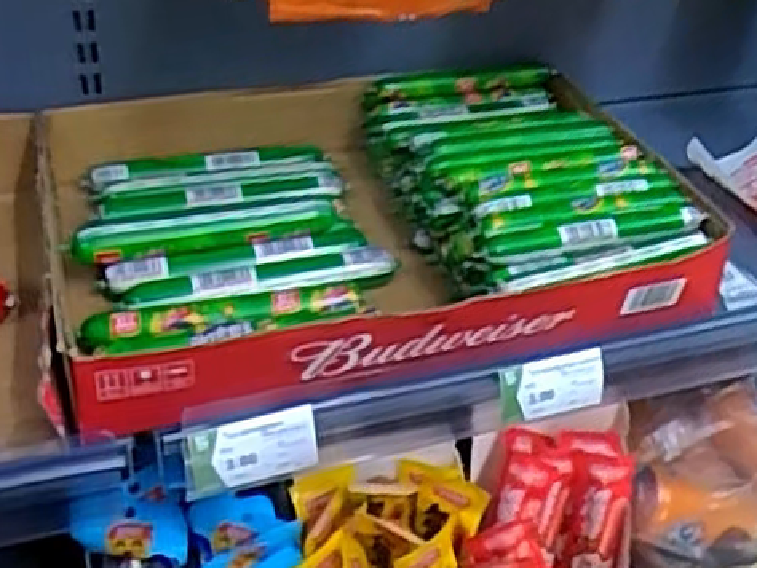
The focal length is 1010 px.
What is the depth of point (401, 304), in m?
0.66
